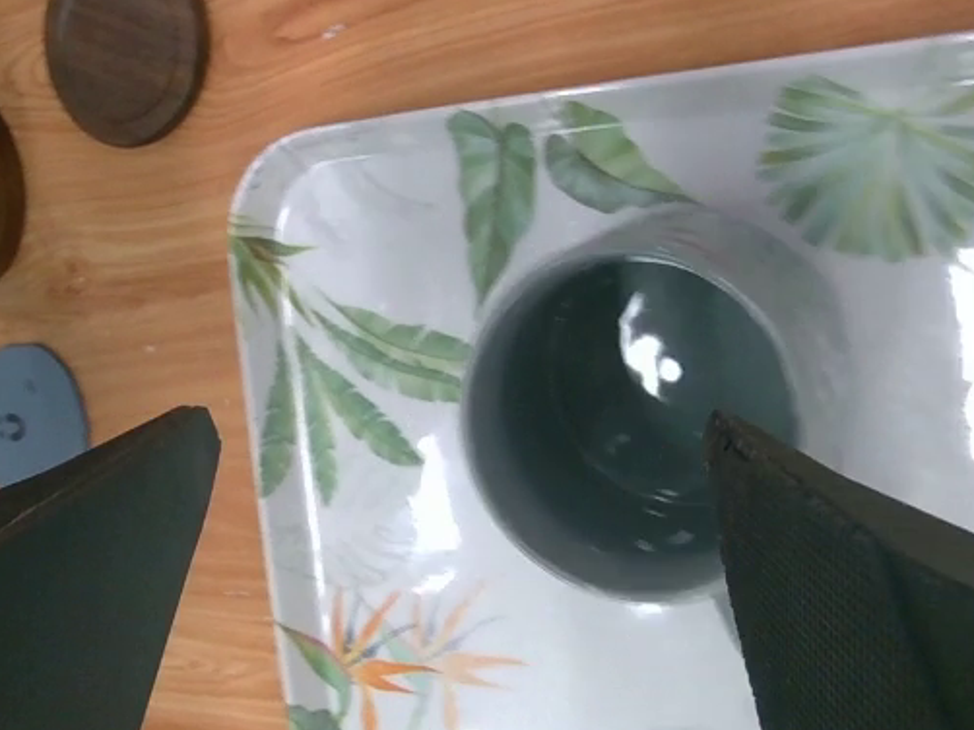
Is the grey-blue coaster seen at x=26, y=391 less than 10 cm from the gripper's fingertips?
No.
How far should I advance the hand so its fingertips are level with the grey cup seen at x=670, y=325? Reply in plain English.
8.6 cm forward.
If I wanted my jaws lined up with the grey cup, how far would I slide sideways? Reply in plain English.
That's 6.4 cm right.
